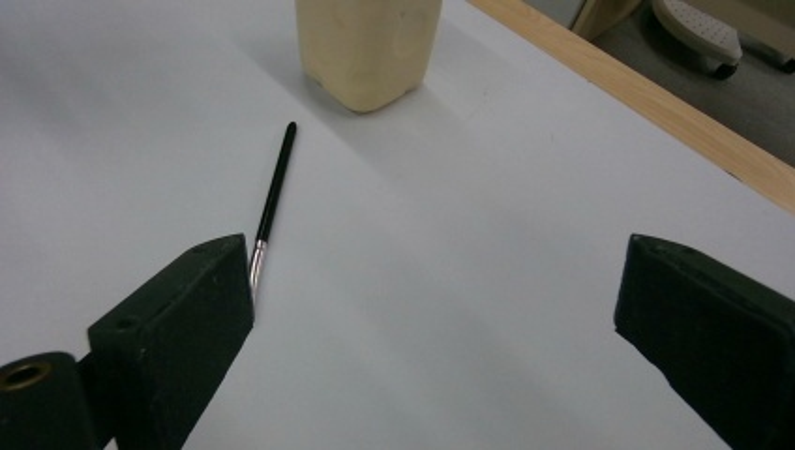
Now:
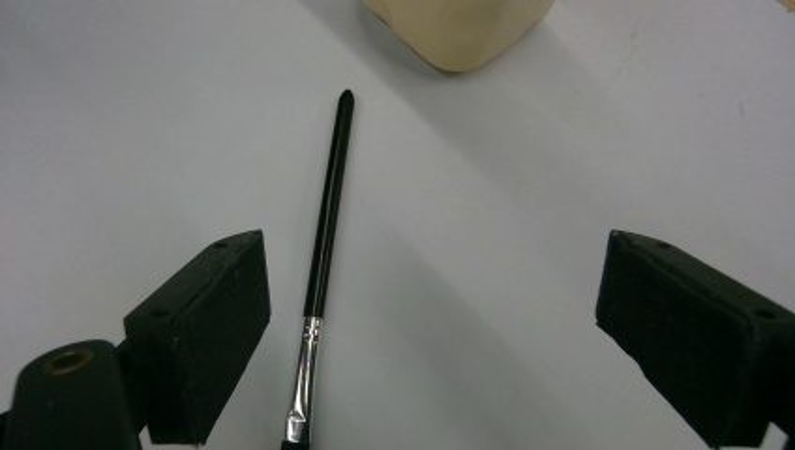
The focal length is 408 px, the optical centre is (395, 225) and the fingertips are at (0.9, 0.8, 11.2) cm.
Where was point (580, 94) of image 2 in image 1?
[446, 126]
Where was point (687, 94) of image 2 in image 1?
[517, 128]
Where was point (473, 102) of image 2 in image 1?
[376, 130]
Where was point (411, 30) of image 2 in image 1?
[335, 87]
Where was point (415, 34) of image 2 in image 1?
[337, 90]
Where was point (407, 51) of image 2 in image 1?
[335, 101]
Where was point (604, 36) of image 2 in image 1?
[465, 93]
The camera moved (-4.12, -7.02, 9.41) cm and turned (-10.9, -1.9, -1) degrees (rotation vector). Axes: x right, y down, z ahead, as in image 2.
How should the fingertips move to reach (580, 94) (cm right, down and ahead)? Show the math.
In image 1: (446, 126)
Lens distortion: small
Without the rotation = (446, 126) rotated by (10.9, 1.9, 1) degrees = (466, 39)
Shift in x = 466 - 580 = -114 px
Pixels from centre = 466 - 395 = 71 px
Depth = (focal length × move right - pixels from centre × move ahead) / shift = (408 × (-4.12) - 71 × 9.41) / (-114) = (-1680.96 - 668.11) / (-114) = -2349.07 / (-114) = 20.6 cm
Right of the camera = (x - centre x) × depth / focal length = (580 - 395) × 20.6 / 408 = 9.3 cm
Down from the camera = (y - centre y) × depth / focal length = (94 - 225) × 20.6 / 408 = -6.6 cm
Offset = (right, down, depth) - fingertips = (9.3, -6.6, 20.6) - (0.9, 0.8, 11.2) = (8.4, -7.4, 9.4) cm
Between the fingers? no
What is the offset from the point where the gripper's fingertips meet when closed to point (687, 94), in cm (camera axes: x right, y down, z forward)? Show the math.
In image 1: (517, 128)
Lens distortion: small
Without the rotation = (517, 128) rotated by (10.9, 1.9, 1) degrees = (543, 42)
Shift in x = 543 - 687 = -144 px
Pixels from centre = 543 - 395 = 148 px
Depth = (focal length × move right - pixels from centre × move ahead) / shift = (408 × (-4.12) - 148 × 9.41) / (-144) = (-1680.96 - 1392.68) / (-144) = -3073.64 / (-144) = 21.3 cm
Right of the camera ≈ 15.4 cm
Down from the camera ≈ -6.9 cm
Offset = (right, down, depth) - fingertips = (15.4, -6.9, 21.3) - (0.9, 0.8, 11.2) = (14.5, -7.7, 10.1) cm
Between the fingers? no
